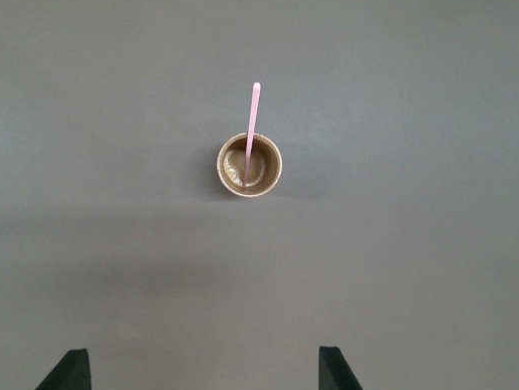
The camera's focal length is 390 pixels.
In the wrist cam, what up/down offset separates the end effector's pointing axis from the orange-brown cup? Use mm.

81 millimetres up

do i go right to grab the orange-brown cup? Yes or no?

Yes

